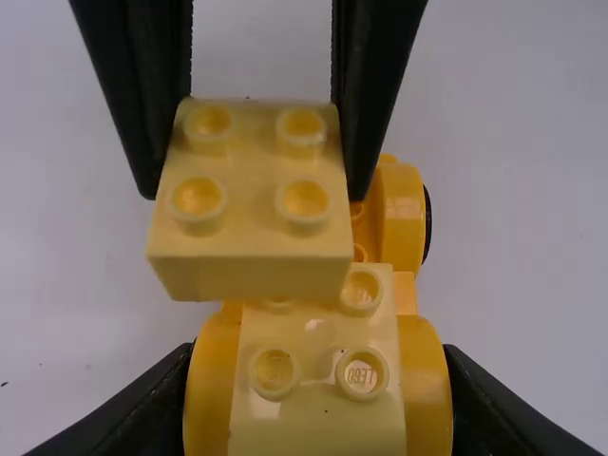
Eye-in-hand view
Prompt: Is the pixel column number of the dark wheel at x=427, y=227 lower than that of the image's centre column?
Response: no

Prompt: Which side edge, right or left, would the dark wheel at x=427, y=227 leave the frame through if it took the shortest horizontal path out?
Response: right

